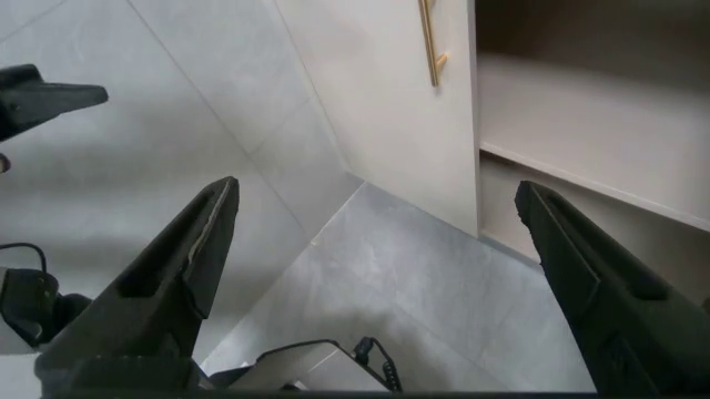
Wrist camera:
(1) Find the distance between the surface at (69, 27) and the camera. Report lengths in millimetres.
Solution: Roughly 499 mm from the viewpoint.
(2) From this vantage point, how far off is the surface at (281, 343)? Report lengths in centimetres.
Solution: Its depth is about 96.5 cm.
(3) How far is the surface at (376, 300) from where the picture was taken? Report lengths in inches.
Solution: Looks like 36.6 in.
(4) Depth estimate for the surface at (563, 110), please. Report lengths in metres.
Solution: Around 0.593 m.
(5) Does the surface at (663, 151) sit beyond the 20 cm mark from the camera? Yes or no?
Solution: Yes
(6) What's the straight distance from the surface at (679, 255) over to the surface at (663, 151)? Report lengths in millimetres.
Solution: Estimated: 281 mm.
